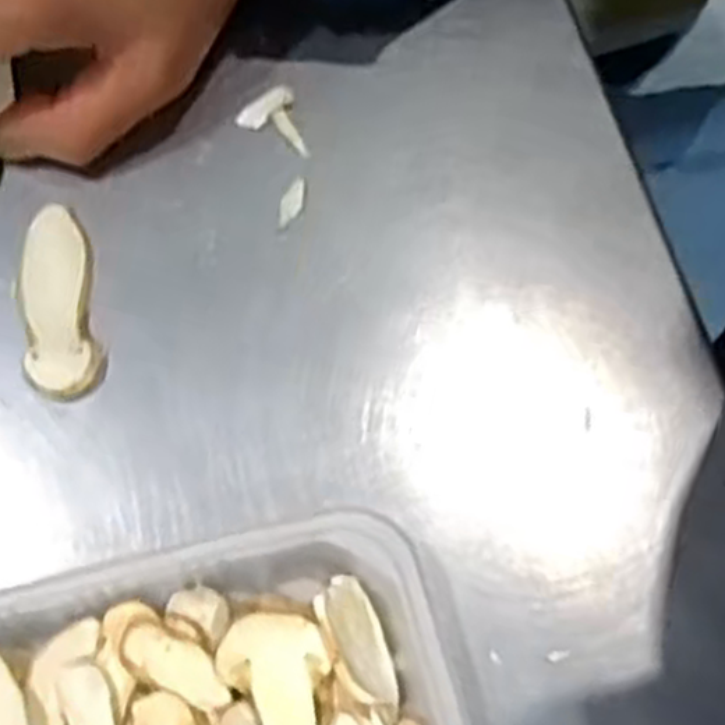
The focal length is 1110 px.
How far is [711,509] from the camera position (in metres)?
0.318

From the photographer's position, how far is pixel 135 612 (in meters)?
0.279

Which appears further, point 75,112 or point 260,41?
point 260,41

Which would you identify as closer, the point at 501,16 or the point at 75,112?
the point at 75,112

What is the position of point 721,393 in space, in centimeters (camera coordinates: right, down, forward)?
(10.0, 0.9, 32.9)

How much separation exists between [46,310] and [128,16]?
84mm

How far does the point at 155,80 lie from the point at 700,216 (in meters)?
0.930

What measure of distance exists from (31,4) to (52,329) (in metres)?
0.087

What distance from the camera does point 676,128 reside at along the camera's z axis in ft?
3.882

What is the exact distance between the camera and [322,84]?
1.145ft

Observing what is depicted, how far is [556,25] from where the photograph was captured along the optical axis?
0.357 metres

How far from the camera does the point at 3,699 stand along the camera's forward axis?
268 mm

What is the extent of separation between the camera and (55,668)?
27.3 centimetres

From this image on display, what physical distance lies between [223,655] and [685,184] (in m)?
0.993

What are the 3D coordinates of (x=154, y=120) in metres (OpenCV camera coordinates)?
(-0.061, -0.070, 0.324)

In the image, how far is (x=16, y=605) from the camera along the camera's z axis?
0.274m

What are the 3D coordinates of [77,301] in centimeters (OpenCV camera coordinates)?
(-8.3, -1.8, 31.7)

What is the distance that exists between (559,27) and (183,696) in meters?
0.228

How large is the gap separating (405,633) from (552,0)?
0.199m

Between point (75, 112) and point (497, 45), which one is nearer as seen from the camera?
point (75, 112)

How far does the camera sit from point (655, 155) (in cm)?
118.0
